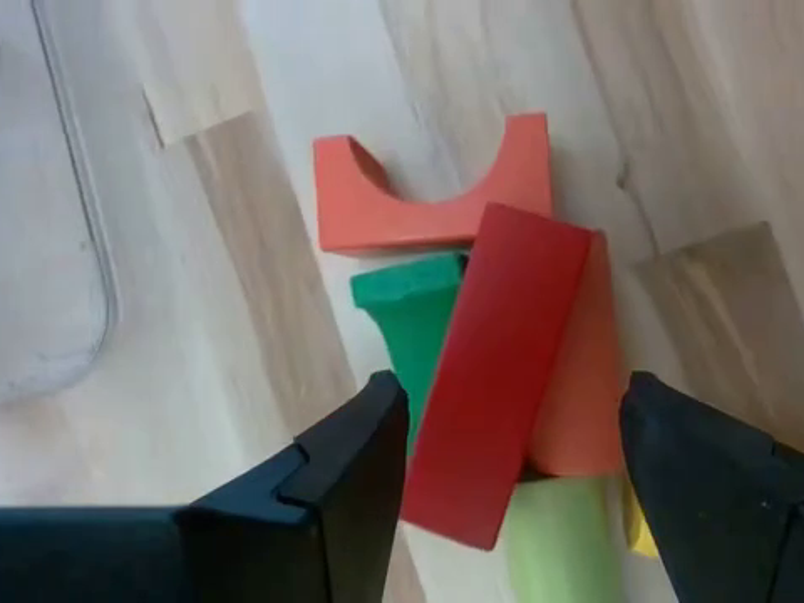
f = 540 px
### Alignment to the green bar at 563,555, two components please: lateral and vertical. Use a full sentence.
For the TCP to aim directly at the green bar at 563,555, the required in-plane correction is 15 mm to the right and 48 mm down.

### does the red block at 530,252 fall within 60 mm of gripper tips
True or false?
true

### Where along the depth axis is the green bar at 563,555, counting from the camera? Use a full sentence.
Along the camera's viewing axis, the green bar at 563,555 is 134 mm out.

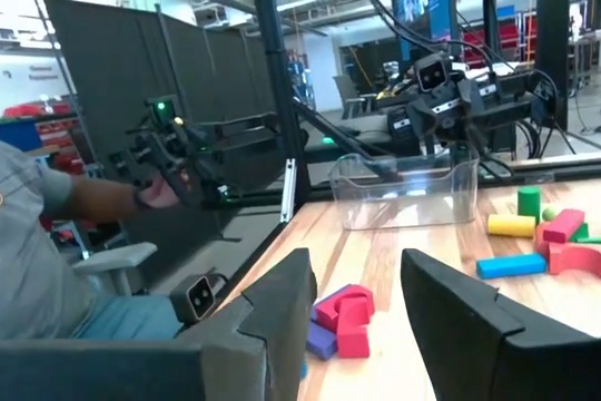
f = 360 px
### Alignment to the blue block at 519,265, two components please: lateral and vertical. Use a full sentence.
For the TCP to aim directly at the blue block at 519,265, the required in-plane correction is 221 mm to the right and 168 mm down.

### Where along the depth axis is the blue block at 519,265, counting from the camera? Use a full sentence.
Along the camera's viewing axis, the blue block at 519,265 is 437 mm out.

